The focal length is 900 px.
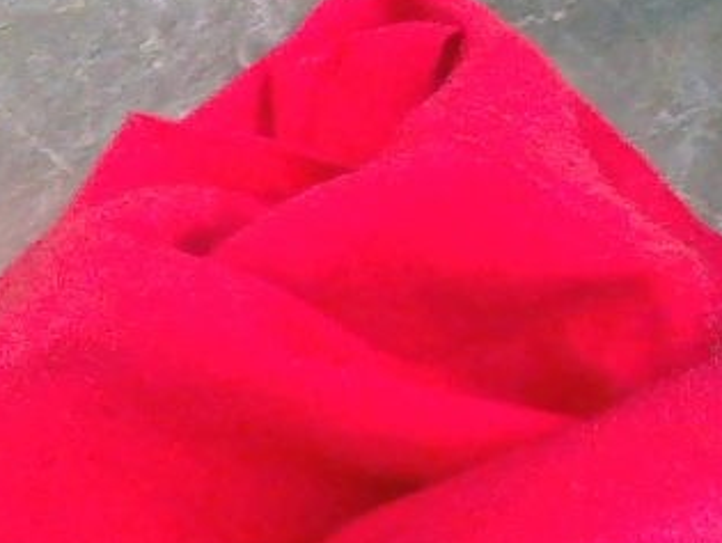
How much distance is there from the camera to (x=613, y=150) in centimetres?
17.2

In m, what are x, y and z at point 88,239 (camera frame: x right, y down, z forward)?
(-0.042, -0.005, 0.137)

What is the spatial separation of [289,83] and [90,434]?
0.271ft

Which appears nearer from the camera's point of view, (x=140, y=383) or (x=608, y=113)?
(x=140, y=383)

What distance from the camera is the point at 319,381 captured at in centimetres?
12.8

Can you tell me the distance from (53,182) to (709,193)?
0.505ft

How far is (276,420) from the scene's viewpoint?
12.5 centimetres

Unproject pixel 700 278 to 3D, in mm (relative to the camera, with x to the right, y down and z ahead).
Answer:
(57, 1, 155)

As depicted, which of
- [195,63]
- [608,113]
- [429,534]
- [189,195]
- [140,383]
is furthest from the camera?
[608,113]

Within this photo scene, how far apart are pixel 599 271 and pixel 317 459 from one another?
0.195 feet

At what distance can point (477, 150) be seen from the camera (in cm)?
15.4

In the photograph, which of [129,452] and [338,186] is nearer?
[129,452]

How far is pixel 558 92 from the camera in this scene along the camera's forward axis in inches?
6.61

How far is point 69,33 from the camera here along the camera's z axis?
170 mm

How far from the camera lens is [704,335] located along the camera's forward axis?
5.93 inches

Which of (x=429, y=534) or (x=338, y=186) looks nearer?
(x=429, y=534)

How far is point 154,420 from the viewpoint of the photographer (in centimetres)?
12.6

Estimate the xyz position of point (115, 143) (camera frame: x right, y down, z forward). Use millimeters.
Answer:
(-44, -23, 161)

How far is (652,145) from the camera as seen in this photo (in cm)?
22.1

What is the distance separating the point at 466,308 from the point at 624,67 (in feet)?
0.337

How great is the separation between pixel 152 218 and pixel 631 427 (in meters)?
0.078

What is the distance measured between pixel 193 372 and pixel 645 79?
148 mm

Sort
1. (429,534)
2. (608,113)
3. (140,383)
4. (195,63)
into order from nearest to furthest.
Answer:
(429,534) < (140,383) < (195,63) < (608,113)
